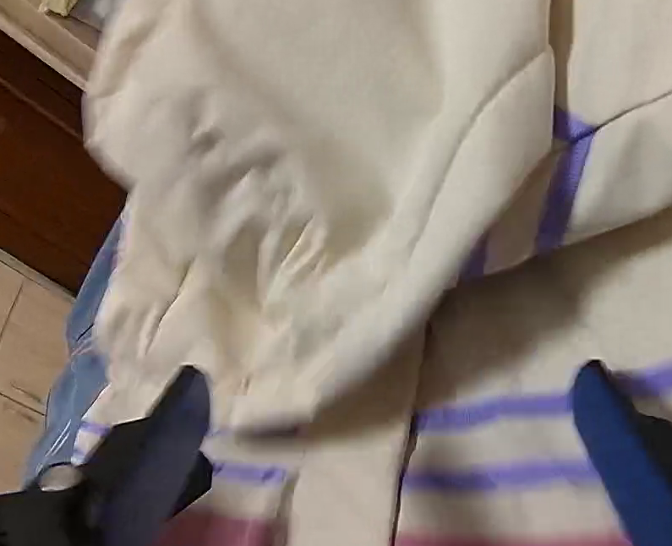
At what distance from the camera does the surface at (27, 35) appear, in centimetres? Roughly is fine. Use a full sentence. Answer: From where the picture was taken, the surface at (27, 35) is about 118 centimetres away.
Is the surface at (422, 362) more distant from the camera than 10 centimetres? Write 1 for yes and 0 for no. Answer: 1
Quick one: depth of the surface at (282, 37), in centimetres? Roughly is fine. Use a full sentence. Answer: From the viewpoint of this photo, the surface at (282, 37) is 14 centimetres away.
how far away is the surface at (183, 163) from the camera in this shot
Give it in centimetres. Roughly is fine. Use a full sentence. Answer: Along the camera's viewing axis, the surface at (183, 163) is 16 centimetres out.
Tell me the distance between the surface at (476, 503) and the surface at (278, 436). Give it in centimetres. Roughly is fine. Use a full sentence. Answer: Measured point to point, the surface at (476, 503) and the surface at (278, 436) are 10 centimetres apart.
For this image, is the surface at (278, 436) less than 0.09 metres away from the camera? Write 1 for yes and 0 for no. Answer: 0
